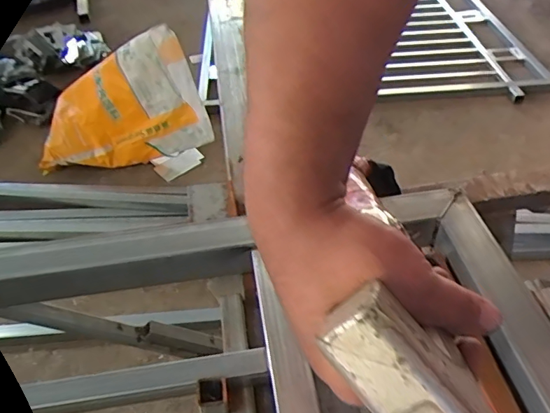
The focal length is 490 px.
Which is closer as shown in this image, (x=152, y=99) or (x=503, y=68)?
(x=152, y=99)

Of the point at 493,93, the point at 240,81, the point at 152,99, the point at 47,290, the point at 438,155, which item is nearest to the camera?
the point at 47,290

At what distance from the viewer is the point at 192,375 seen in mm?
366

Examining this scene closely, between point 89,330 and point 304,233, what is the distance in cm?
59.4

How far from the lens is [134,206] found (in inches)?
61.93

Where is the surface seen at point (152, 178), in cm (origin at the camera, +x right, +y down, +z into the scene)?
(-41.9, -9.5, 169.1)

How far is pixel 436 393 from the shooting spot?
19.8 cm

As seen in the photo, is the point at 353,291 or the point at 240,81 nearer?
the point at 353,291

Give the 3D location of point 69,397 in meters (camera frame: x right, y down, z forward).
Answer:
(-0.148, 0.138, 0.356)

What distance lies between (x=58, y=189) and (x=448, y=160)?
1.346 m

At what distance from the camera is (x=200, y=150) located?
174.8cm

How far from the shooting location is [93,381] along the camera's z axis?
1.193 feet

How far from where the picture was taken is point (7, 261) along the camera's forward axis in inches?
17.37

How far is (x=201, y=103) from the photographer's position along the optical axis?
176.4 centimetres

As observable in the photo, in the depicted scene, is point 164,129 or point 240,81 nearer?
point 240,81

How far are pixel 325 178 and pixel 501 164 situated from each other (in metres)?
1.566

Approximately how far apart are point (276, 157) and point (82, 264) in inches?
10.39

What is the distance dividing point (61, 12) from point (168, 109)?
1087 mm

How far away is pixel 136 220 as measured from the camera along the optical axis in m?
1.534

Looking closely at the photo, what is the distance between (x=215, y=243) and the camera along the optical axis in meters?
0.450

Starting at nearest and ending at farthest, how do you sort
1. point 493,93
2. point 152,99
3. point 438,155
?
point 152,99, point 438,155, point 493,93

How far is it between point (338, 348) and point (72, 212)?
58.94 inches

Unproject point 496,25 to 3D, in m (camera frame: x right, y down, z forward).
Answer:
(1.093, -0.893, 2.432)
